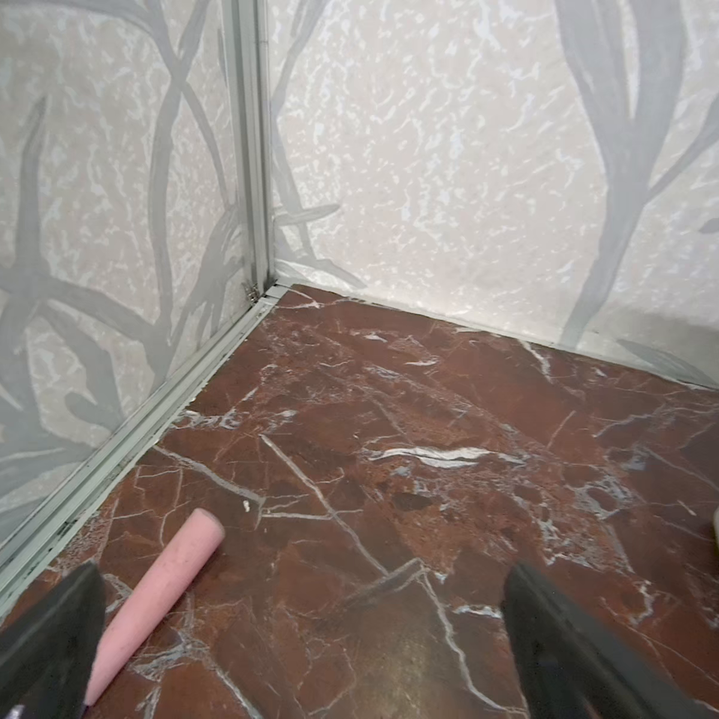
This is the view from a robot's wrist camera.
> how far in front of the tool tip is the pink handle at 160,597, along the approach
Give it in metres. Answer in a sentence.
Along the gripper's pointing direction, the pink handle at 160,597 lies ahead of the fingertips by 0.088 m.
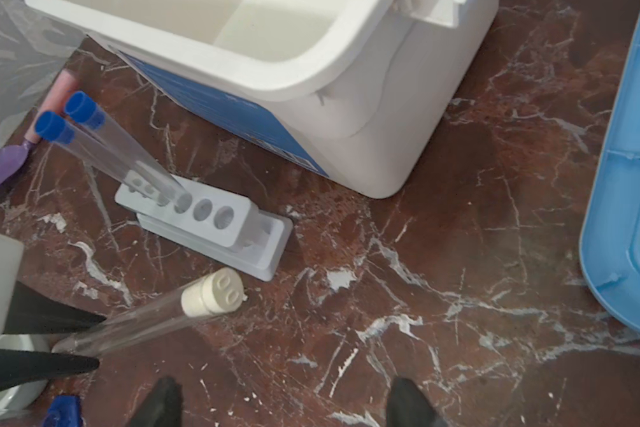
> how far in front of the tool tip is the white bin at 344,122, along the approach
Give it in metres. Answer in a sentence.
Along the gripper's pointing direction, the white bin at 344,122 lies ahead of the fingertips by 0.140 m.
